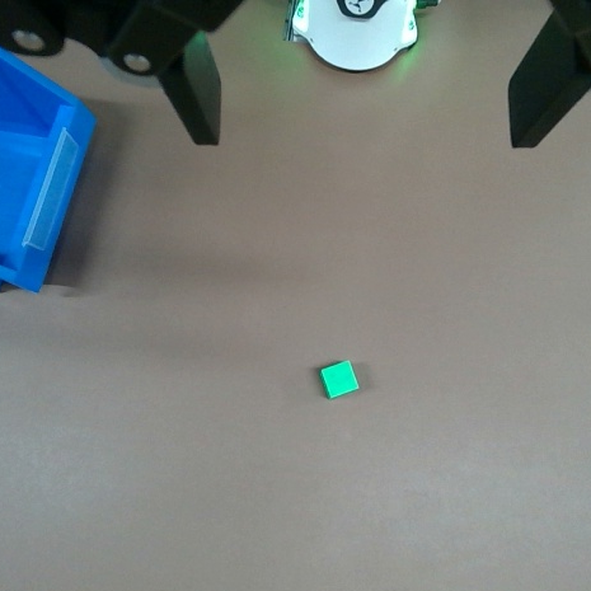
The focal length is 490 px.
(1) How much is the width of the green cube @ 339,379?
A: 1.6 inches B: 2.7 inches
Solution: A
